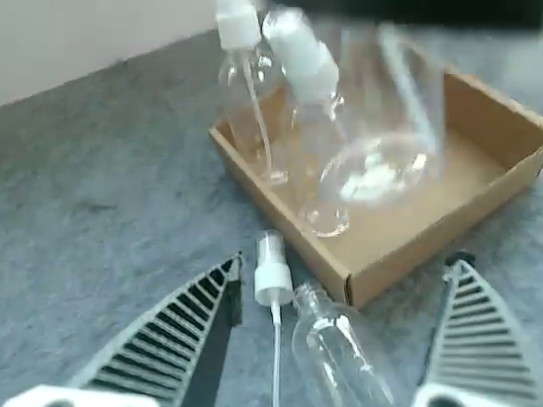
- the spot at 275,190 depth value: 32.1cm
- direct distance the spot at 159,287–the spot at 275,190: 10.5cm
- the spot at 98,16 depth (from camera): 42.7cm
